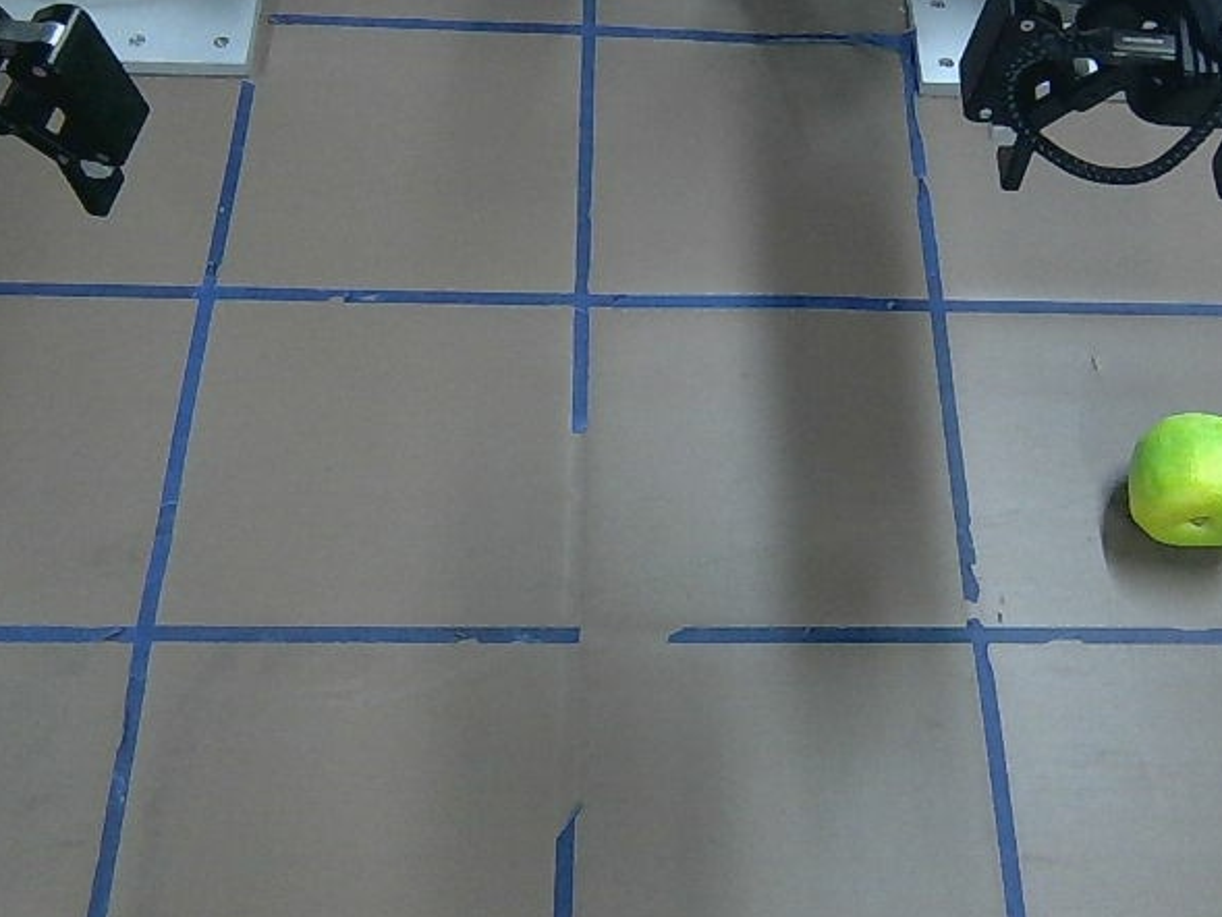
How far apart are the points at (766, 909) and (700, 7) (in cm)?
66.4
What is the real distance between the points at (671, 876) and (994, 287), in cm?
45.4
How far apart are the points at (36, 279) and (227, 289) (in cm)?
12.5
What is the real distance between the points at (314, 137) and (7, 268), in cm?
22.2
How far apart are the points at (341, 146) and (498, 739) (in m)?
0.453
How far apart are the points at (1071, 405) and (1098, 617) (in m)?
0.148
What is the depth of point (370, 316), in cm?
95.4
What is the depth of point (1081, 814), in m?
0.814
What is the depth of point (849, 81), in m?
1.081
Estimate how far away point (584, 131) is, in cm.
103.6
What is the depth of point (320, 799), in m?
0.798
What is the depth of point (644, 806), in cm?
80.3
